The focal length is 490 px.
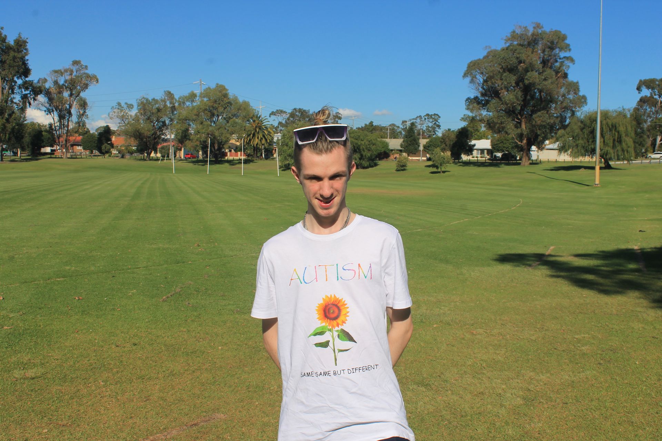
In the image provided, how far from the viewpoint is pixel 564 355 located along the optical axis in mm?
5438

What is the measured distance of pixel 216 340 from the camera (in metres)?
5.89

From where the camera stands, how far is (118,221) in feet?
51.7

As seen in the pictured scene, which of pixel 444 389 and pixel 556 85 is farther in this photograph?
pixel 556 85

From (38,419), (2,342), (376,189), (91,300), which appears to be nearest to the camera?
(38,419)

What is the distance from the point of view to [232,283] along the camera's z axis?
28.1ft

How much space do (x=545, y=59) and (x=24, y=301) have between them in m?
66.8

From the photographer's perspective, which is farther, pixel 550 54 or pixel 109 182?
pixel 550 54

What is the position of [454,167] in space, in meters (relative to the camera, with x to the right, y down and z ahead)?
(17.17, -7.40, 67.50)

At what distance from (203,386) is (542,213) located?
59.8ft

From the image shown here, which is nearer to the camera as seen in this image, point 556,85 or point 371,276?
point 371,276

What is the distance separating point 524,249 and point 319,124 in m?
10.9

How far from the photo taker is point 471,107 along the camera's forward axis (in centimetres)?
6266

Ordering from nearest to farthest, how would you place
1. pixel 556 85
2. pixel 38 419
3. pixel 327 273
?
pixel 327 273 → pixel 38 419 → pixel 556 85

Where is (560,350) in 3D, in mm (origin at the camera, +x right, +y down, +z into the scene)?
(2644, 1498, 5590)

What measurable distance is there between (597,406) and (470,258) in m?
6.73

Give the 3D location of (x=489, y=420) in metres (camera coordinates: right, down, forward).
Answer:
(1.33, 1.69, 4.10)

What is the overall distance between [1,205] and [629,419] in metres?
21.3

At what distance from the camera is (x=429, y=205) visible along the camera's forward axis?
74.2 ft

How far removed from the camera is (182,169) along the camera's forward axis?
7594cm

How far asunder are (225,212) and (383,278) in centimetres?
1757

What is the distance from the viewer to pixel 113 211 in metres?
18.2

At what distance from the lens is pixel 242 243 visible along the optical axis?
1238 cm
